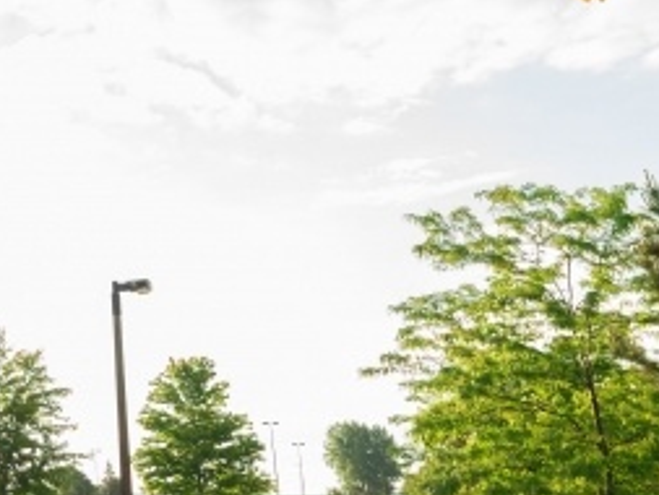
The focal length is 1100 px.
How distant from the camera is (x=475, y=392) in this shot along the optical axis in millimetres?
29527

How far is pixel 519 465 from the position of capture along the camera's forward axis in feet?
91.8

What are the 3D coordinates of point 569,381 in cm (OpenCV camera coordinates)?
(489, 300, 2865)

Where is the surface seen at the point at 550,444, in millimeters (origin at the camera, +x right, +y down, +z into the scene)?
(4303, 4255, 27476)

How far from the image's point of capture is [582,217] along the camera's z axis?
3068 cm

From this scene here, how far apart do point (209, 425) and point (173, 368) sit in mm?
3065

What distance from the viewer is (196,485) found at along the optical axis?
52114 mm

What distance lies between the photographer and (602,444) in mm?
27756

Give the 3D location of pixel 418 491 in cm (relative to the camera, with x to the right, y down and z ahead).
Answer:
(233, 812, 4061)

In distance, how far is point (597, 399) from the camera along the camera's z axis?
28.7m

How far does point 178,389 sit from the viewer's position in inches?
2096

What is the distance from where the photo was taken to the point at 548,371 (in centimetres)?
2855

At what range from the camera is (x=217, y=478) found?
173ft
